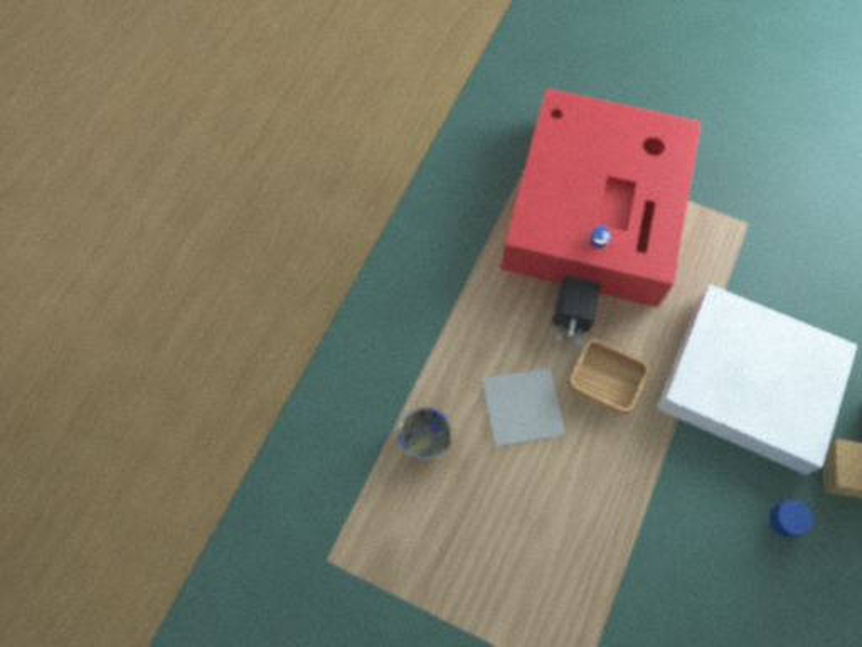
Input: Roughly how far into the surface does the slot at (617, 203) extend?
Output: 1.2 cm
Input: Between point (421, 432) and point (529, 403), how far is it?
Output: 11.6 cm
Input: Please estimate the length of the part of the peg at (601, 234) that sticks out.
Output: 1.3 cm
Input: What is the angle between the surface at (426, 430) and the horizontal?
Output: 0°
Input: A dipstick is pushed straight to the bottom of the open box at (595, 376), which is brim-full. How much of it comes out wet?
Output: 1.8 cm
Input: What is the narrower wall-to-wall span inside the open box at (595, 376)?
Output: 5.4 cm
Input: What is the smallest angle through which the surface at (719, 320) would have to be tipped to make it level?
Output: 0°
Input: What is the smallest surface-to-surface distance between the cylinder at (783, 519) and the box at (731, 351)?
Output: 3.6 cm
